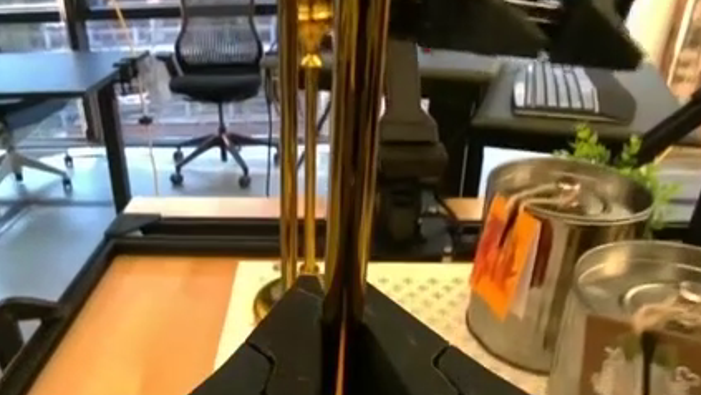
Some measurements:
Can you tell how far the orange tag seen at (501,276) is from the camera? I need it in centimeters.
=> Approx. 25.8 cm.
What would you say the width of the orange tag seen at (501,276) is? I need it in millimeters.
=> Approx. 25 mm.
